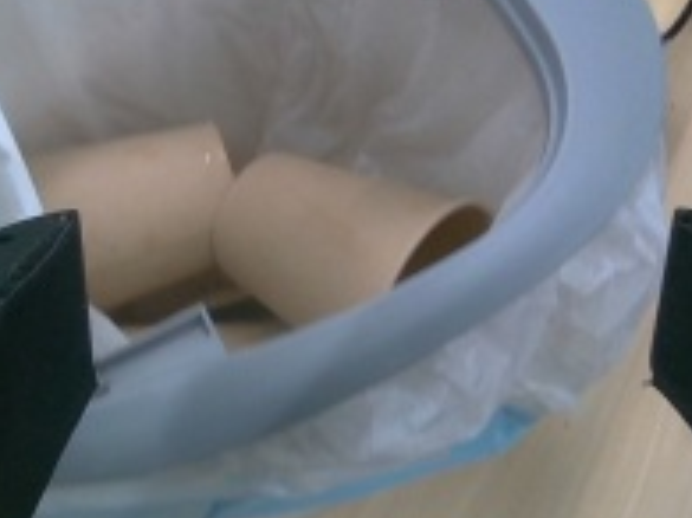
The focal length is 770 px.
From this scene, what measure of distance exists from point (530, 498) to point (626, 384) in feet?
0.259

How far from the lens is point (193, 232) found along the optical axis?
0.298 metres

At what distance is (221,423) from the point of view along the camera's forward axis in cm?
13.8

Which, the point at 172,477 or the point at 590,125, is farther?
the point at 590,125

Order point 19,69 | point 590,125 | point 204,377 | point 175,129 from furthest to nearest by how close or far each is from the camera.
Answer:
point 175,129, point 19,69, point 590,125, point 204,377

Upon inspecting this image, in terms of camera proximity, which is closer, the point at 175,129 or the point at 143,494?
the point at 143,494

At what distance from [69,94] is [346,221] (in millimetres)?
122

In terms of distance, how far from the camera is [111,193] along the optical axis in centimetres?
28.6

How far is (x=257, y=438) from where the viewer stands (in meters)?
0.143

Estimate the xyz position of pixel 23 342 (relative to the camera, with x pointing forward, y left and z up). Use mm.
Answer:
(78, 33, -9)

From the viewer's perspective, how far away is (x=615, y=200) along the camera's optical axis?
16.4 cm

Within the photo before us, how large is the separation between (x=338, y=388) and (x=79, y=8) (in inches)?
7.64

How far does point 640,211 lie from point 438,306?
6.0cm

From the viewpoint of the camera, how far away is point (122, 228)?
0.943 ft

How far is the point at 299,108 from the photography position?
0.328 meters

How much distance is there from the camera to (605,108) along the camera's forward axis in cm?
16.8

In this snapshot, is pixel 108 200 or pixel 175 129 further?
pixel 175 129

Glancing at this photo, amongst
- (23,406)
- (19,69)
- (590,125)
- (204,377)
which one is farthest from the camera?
(19,69)

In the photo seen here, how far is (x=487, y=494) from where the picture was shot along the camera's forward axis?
37.7cm

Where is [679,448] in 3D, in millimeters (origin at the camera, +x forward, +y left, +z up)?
(393, -162, -92)

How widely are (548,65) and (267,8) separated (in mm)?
149

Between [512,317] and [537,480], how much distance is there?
24.4 centimetres

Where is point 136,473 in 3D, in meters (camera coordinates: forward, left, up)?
(0.139, 0.038, -0.038)
